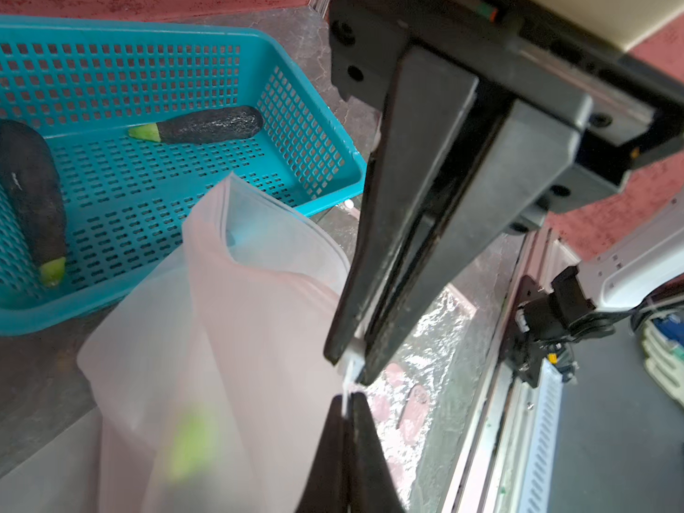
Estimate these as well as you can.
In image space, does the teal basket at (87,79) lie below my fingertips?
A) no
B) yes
A) no
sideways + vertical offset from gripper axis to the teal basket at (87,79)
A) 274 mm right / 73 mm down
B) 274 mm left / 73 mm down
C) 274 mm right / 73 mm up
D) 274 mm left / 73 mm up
D) 274 mm left / 73 mm up
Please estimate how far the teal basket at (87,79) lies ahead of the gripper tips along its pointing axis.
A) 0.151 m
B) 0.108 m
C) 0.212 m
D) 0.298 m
D) 0.298 m
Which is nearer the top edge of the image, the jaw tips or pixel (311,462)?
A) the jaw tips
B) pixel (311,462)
A) the jaw tips
